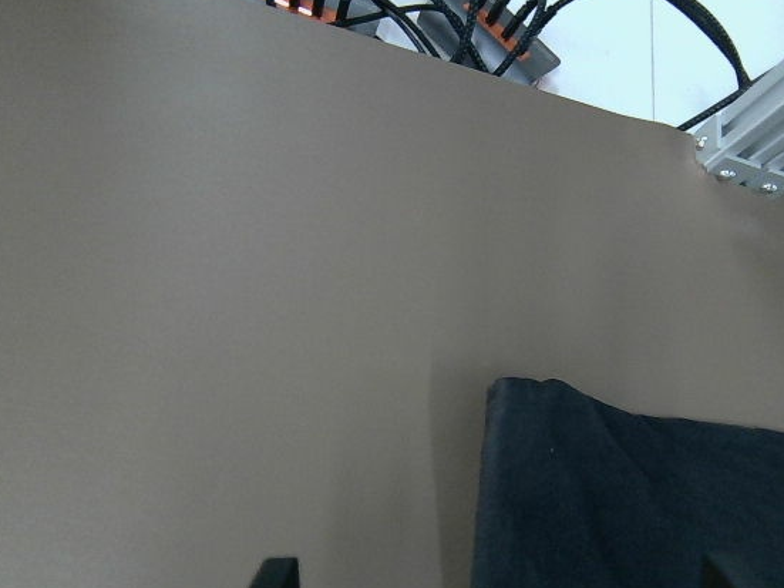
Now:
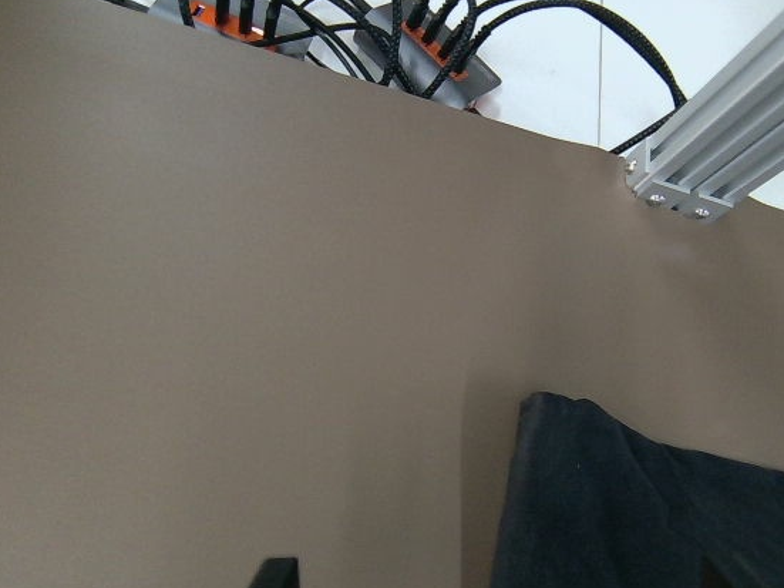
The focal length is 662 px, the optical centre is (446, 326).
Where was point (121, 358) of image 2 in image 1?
[228, 329]
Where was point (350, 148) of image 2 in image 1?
[430, 126]
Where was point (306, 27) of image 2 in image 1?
[377, 9]
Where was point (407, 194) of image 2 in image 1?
[486, 171]
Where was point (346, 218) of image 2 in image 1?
[429, 195]
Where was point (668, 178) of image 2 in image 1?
[739, 154]
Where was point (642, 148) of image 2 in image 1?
[712, 125]
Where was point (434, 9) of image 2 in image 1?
out of view
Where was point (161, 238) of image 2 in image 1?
[258, 214]
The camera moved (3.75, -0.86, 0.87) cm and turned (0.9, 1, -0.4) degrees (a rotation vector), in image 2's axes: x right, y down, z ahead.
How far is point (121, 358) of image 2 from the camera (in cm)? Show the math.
Match in image 1: (228, 329)
Lens distortion: small
Without the rotation = (228, 329) rotated by (-0.9, -1, 0.4) degrees = (215, 338)
Disparity in x = 215 - 121 = 94 px
Pixels from centre = 215 - 446 = -231 px
Depth = (focal length × move right - pixels from centre × move ahead) / disparity = (662 × 3.75 - (-231) × 0.87) / 94 = (2482.5 - (-200.97)) / 94 = 2683.47 / 94 = 28.5 cm
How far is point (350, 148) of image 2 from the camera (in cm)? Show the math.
Match in image 1: (430, 126)
Lens distortion: small
Without the rotation = (430, 126) rotated by (-0.9, -1, 0.4) degrees = (420, 137)
Disparity in x = 420 - 350 = 70 px
Pixels from centre = 420 - 446 = -26 px
Depth = (focal length × move right - pixels from centre × move ahead) / disparity = (662 × 3.75 - (-26) × 0.87) / 70 = (2482.5 - (-22.62)) / 70 = 2505.12 / 70 = 35.8 cm
